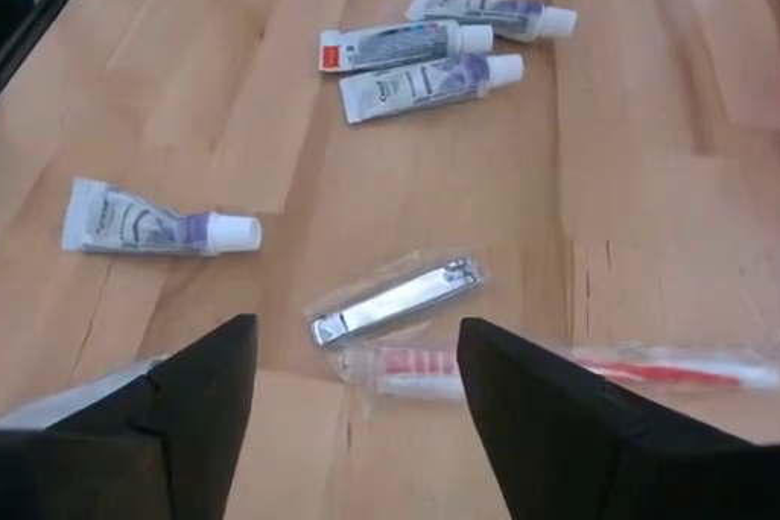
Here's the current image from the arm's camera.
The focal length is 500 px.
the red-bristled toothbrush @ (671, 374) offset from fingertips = right: 13.3cm, down: 6.3cm and forward: 7.5cm
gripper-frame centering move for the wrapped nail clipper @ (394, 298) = right: 2.1cm and down: 4.0cm
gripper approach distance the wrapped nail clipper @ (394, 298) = 9.8cm
